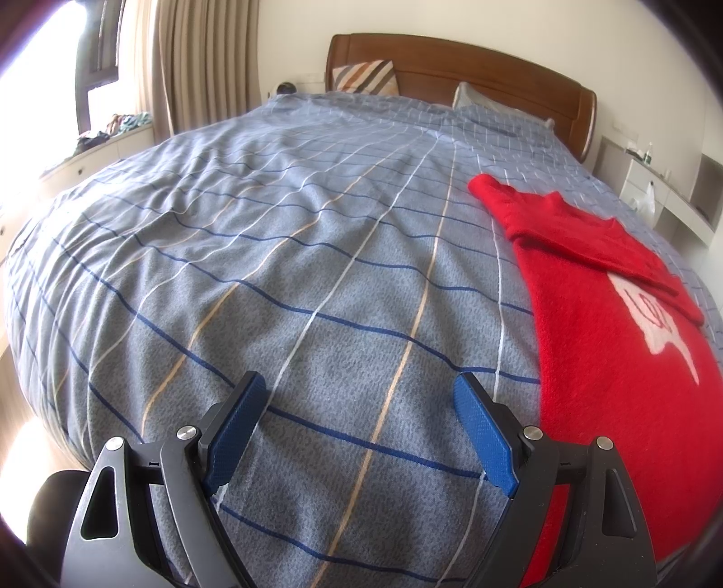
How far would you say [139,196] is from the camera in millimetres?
250

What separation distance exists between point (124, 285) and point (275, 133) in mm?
426

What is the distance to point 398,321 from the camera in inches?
5.34

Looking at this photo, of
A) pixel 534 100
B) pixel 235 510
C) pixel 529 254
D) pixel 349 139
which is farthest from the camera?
pixel 534 100

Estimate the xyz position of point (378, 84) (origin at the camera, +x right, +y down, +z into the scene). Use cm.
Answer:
(12.4, -129.6, 130.6)

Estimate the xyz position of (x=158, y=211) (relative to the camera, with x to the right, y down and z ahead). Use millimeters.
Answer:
(-201, -89, 218)

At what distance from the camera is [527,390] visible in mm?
108

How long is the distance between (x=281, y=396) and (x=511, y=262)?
0.177 meters

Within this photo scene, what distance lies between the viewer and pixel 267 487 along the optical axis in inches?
3.33

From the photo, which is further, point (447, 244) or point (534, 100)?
point (534, 100)

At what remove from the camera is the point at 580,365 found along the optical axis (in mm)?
111

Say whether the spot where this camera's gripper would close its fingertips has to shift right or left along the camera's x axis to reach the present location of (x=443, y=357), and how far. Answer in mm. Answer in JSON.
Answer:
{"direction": "right", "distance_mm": 39}

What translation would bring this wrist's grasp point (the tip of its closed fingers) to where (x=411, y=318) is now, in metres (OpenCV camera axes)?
(0.027, -0.026, 0.007)

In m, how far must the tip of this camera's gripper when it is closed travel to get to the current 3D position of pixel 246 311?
0.062

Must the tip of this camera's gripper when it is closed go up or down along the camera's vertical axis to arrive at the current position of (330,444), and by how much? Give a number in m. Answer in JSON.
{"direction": "down", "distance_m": 0.020}

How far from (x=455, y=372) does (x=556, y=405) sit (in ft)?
0.175

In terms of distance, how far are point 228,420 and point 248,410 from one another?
15 millimetres

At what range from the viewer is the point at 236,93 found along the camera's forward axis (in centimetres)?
156.6

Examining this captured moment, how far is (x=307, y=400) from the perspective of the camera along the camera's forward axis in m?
0.107

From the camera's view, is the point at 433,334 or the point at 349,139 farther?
the point at 349,139

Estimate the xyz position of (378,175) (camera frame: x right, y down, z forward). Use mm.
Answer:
(24, -142, 297)

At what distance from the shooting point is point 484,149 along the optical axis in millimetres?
609

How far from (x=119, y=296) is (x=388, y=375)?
0.538 feet

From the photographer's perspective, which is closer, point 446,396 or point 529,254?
point 446,396

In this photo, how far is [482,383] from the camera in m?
0.112

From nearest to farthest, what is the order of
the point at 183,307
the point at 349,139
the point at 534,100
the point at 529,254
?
the point at 183,307
the point at 529,254
the point at 349,139
the point at 534,100

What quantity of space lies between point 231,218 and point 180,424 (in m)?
0.173
